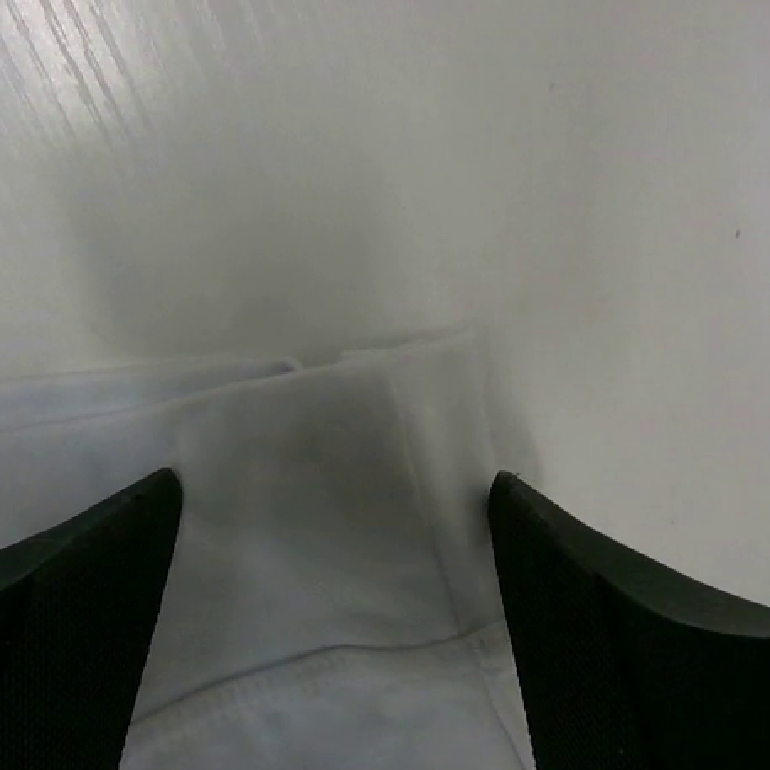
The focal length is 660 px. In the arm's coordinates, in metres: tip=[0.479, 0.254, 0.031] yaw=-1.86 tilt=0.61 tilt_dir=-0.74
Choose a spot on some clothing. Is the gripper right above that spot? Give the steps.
Clothing: at (312, 558)
Where the gripper would land: (329, 478)
Error right in the image ~ -0.004 m
Error up in the image ~ -0.020 m
Image right, in the arm's axes = (cos(yaw), sin(yaw)) = (cos(-1.86), sin(-1.86)) = (-0.285, -0.958)
Image up, in the arm's axes = (-sin(yaw), cos(yaw)) = (0.958, -0.285)
Move = error right * image right + error up * image up = -0.004 * (-0.285, -0.958) + (-0.020) * (0.958, -0.285) = (-0.018, 0.010) m
Goal = tip + move = (0.479, 0.254) + (-0.018, 0.010) = (0.461, 0.264) m
Distance to move = sqrt((-0.018)**2 + 0.010**2) = 0.021 m
Lined up (within 0.02 m)? 0.021 >= 0.02, so no
